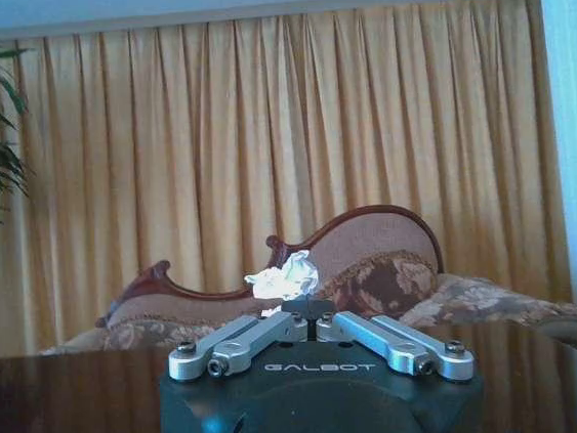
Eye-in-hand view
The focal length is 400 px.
Camera distance of pixel [250, 118]? Reply in plain English. Depth: 2.55 metres.
Camera distance of pixel [507, 112]? Reply in plain English. Depth: 2.56 metres.
Camera distance of pixel [344, 170]? Reply in plain English. Depth: 2.55 metres.
Camera distance of pixel [106, 29]? Reply in plain English. Depth: 2.52 metres.
Camera distance of pixel [251, 153]? Reply in plain English. Depth: 2.54 metres.
Camera distance of pixel [228, 272]? Reply in plain English. Depth: 2.53 metres.
Distance of pixel [389, 110] from the lens? Reply in plain English. It's 2.56 metres away.
I need the actual distance from pixel [344, 170] to pixel [250, 118], not the on-screen one. Reply in plain English. Just about 0.68 metres.
